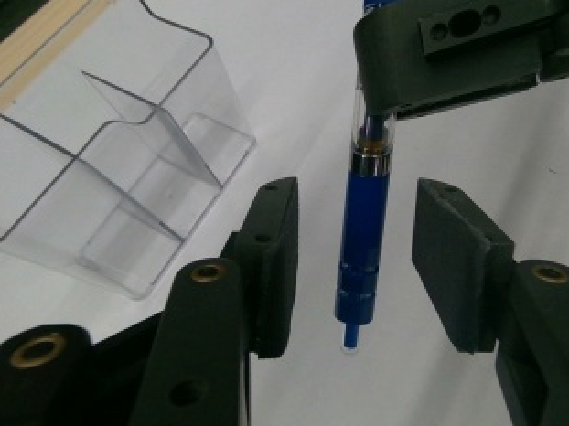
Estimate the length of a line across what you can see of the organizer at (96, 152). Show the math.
Physical size ≈ 12.8 cm
Edge pixels: (17, 254), (179, 26)
Size in the image = √((179 − 17)² + (254 − 26)²) = 280 px
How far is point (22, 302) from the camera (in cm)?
23.8
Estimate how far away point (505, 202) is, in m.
0.23
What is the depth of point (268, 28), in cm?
31.2
